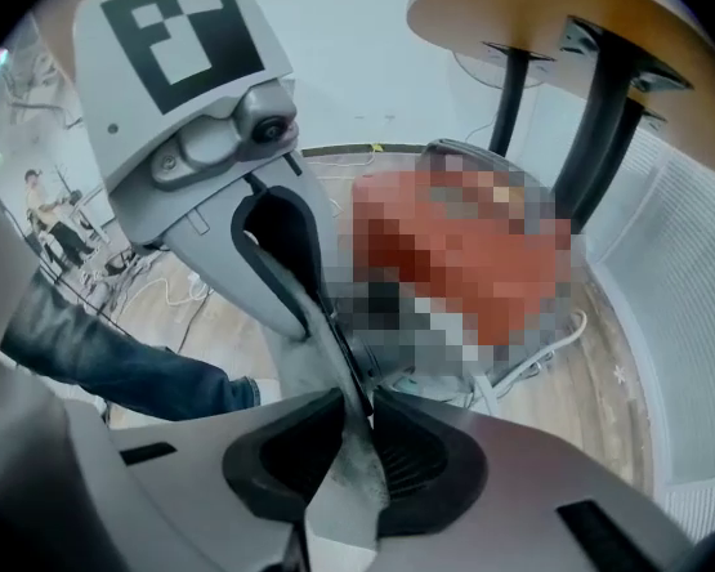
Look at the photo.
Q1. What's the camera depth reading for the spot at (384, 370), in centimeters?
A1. 12.5 cm

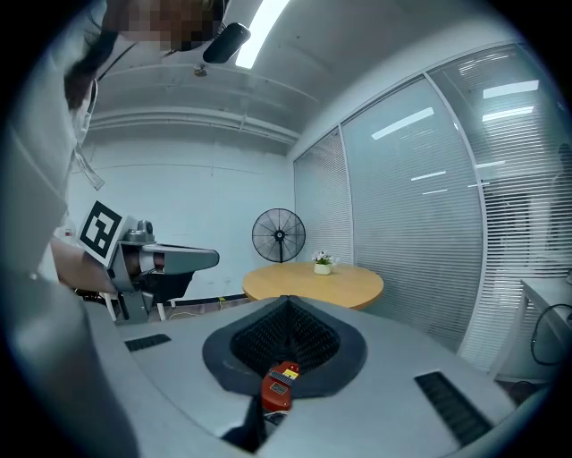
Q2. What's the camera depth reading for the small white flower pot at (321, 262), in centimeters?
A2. 98.3 cm

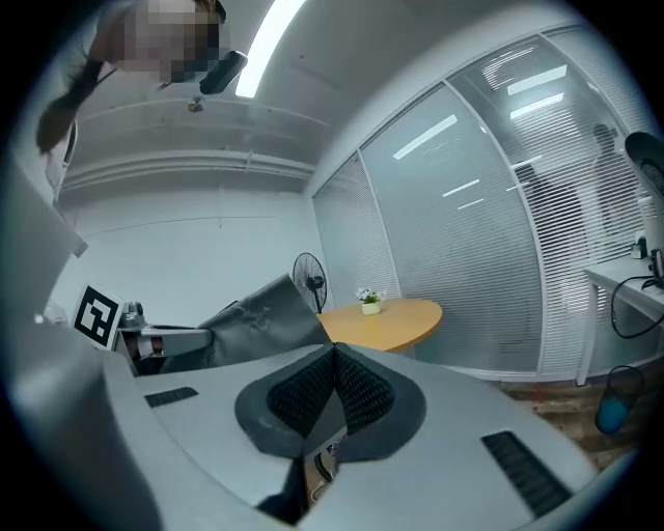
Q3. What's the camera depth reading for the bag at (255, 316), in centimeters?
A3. 21.7 cm

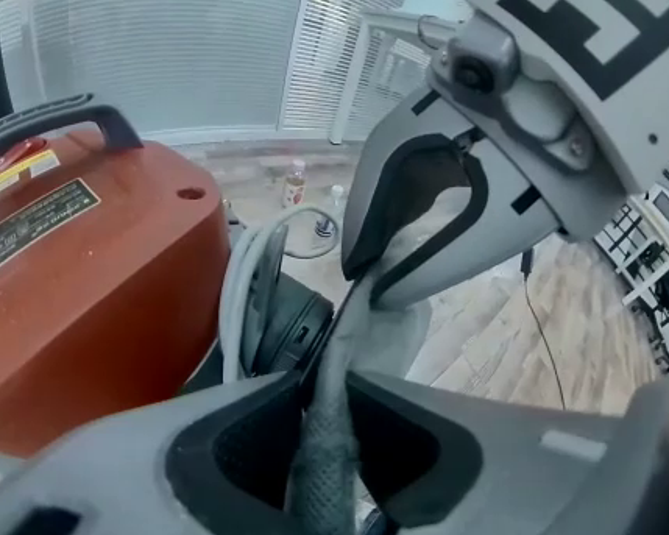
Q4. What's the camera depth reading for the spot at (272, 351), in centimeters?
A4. 10.8 cm

